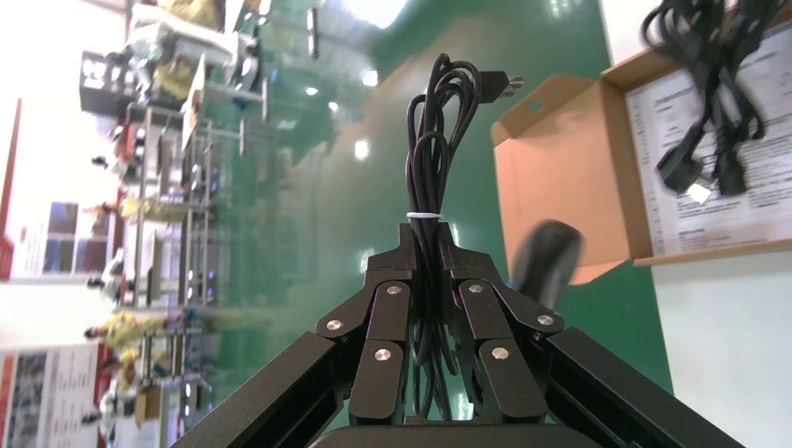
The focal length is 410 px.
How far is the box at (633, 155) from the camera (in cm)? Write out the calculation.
Physical size: about 23.2 cm
Endpoints: (619, 65), (651, 264)
Apparent size = sqrt((651 - 619)^2 + (264 - 65)^2) = 202 px
Depth = focal length * physical size / apparent size = 410 * 23.2 / 202 = 47.1 cm
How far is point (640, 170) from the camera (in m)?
0.48
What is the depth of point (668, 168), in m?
0.43
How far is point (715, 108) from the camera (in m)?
0.41
